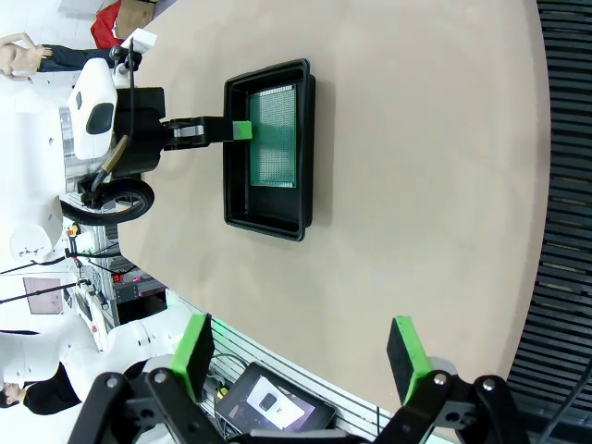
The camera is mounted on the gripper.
Relative to the camera, point (105,285) sits at a depth of 1684 mm.
The actual distance between point (367,83) and point (243,414) is close to 658 mm.
The straight-line distance between point (334,213) and point (117,370) is 701 mm.
How much farther point (184,325) is than point (367,83) from the camera: 565 mm.
Measured from the camera, point (117,370) is 694 mm away.
The camera is separated from point (243,414) by 629 mm.
Going straight from point (142,129) to point (105,285) covers 1742 mm.
The distance from the camera to point (334,213) comes out to 348 mm.
